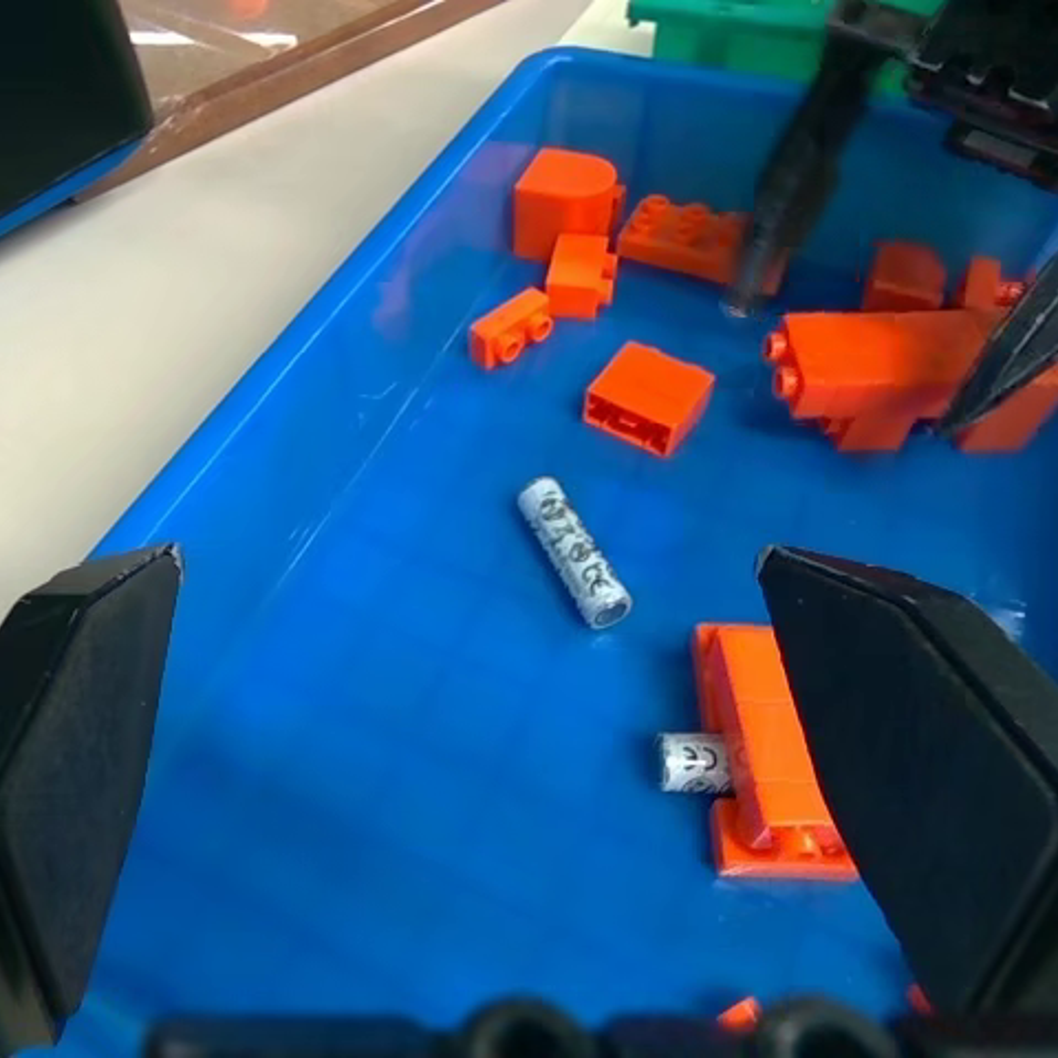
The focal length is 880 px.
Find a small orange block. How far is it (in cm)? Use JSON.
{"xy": [649, 397], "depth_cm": 25.7}
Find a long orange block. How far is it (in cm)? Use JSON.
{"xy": [693, 241], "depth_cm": 30.6}
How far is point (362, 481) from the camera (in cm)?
26.1
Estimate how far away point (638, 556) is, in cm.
23.9
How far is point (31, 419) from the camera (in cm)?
28.9
